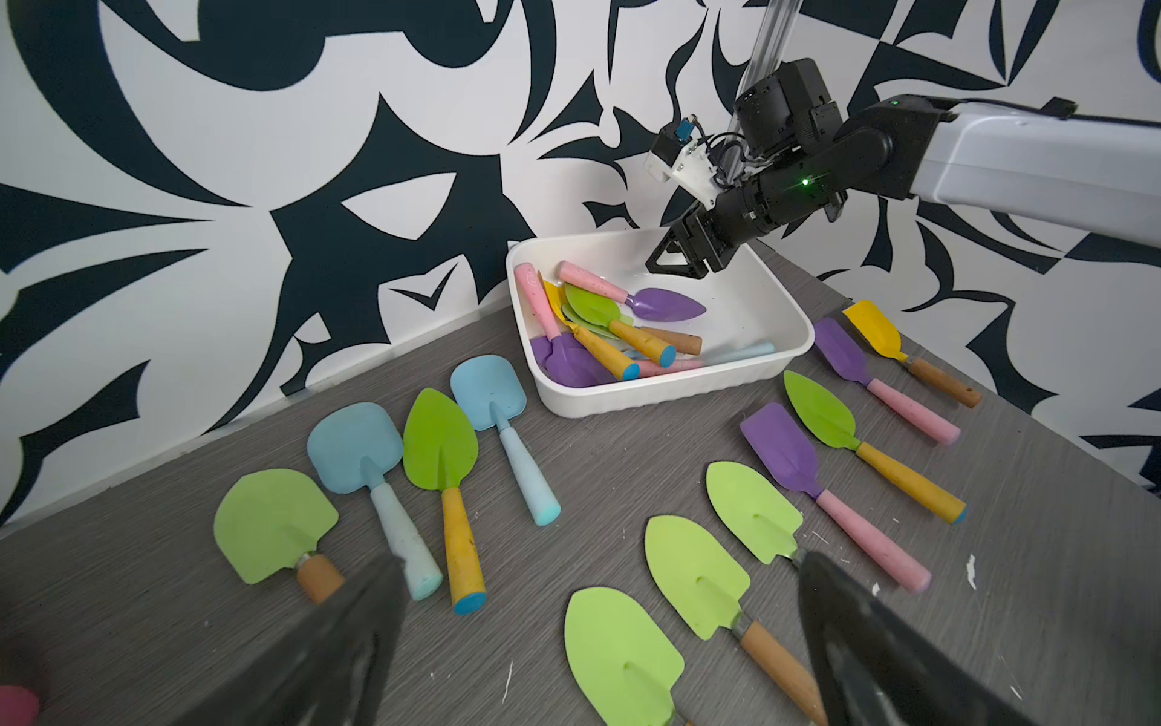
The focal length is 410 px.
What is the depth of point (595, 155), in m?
0.567
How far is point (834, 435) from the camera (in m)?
0.478
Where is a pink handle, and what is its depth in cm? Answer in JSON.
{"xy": [901, 565], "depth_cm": 36.8}
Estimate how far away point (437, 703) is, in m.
0.291
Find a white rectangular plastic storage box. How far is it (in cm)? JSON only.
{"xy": [751, 308], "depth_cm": 58.0}
